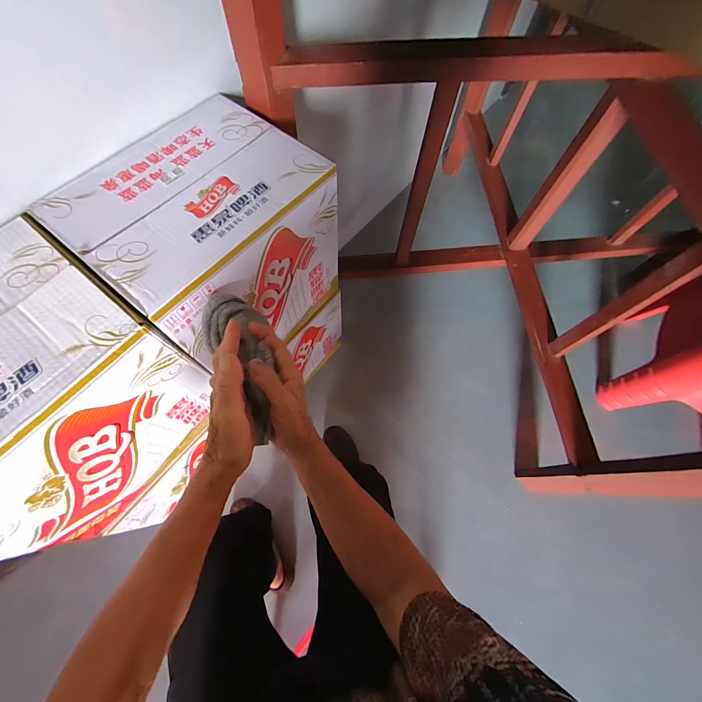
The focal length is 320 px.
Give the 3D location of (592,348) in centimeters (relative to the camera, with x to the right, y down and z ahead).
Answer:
(70.8, -0.8, 93.6)

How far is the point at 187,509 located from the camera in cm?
26.9

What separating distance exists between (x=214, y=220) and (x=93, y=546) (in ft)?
2.75

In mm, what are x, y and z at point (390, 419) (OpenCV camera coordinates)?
(112, 196, 916)

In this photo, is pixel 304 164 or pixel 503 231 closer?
pixel 304 164

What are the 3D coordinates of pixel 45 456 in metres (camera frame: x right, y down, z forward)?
(-0.309, 0.106, 0.323)

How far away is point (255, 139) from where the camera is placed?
1.407ft

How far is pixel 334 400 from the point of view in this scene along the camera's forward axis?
102.9 centimetres

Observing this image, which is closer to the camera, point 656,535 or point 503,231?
point 656,535

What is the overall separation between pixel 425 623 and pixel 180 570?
8.46 inches

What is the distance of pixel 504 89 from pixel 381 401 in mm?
1444

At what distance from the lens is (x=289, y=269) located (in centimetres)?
48.7

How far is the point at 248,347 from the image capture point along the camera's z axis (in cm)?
35.5

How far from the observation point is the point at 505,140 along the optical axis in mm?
861

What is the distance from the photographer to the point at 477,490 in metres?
0.83

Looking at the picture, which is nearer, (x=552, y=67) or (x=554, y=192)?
(x=552, y=67)

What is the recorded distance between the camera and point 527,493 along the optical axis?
0.81m

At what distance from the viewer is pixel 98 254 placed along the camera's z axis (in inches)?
13.73

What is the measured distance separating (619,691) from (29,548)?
41.21 inches

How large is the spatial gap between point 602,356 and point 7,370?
119.7 cm

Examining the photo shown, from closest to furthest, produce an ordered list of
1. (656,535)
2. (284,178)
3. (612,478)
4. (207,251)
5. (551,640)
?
(207,251), (284,178), (612,478), (656,535), (551,640)

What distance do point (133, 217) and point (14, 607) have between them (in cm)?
93.3

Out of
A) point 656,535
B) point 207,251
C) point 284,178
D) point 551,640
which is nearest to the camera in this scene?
point 207,251
